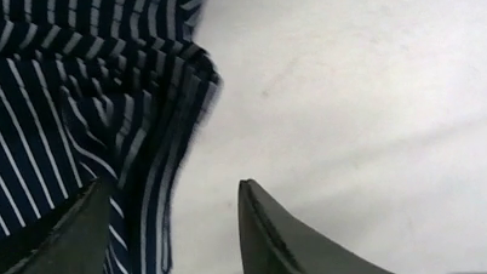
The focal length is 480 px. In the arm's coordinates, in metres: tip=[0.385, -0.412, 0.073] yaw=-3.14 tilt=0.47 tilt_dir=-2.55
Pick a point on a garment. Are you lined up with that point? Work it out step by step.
Garment: pixel (30, 68)
Going straight down, the gripper lands at: (157, 154)
Gap right in the image ≈ -0.034 m
Gap up in the image ≈ 0.034 m
Image right, in the arm's axes = (cos(yaw), sin(yaw)) = (cos(-3.14), sin(-3.14)) = (-1.000, -0.002)
Image up, in the arm's axes = (-sin(yaw), cos(yaw)) = (0.002, -1.000)
Move = gap right * image right + gap up * image up = -0.034 * (-1.000, -0.002) + 0.034 * (0.002, -1.000) = (0.034, -0.034) m
New position = tip + move = (0.385, -0.412) + (0.034, -0.034) = (0.419, -0.446) m
Distance to move = sqrt(0.034^2 + (-0.034)^2) = 0.048 m
Lined up (within 0.02 m)? 0.048 >= 0.02, so no
